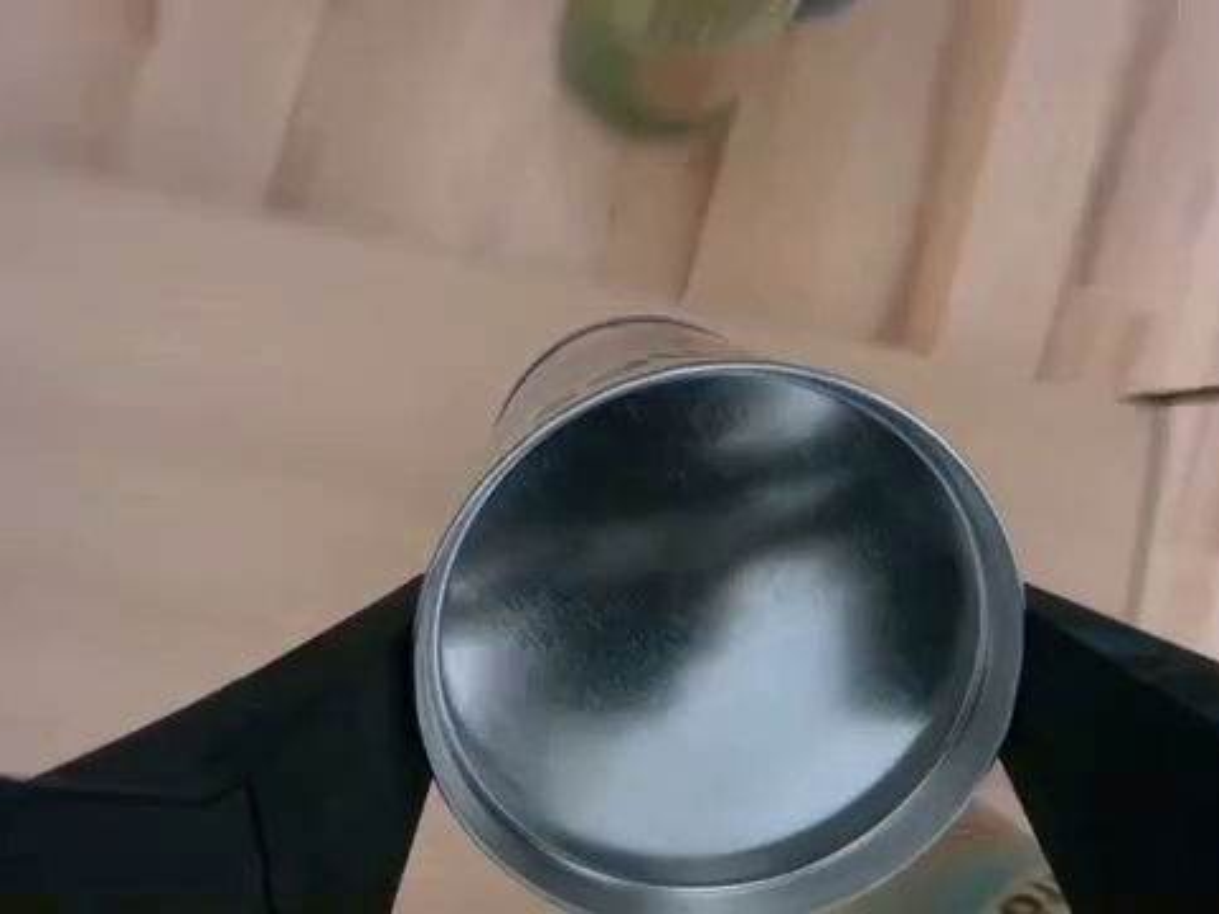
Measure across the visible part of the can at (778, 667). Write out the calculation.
Physical size ≈ 6.9 cm
Endpoints: (438, 548), (998, 745)
Apparent size = √((998 - 438)² + (745 - 548)²) = 594 px
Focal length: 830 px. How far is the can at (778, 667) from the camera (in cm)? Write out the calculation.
Distance = focal length × physical size / apparent size = 830 × 6.9 / 594 = 9.6 cm
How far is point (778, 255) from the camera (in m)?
0.280
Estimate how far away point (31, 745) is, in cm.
21.0
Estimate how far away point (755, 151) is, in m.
0.279
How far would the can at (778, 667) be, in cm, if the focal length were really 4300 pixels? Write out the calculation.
Distance = focal length × physical size / apparent size = 4300 × 6.9 / 594 = 49.9 cm
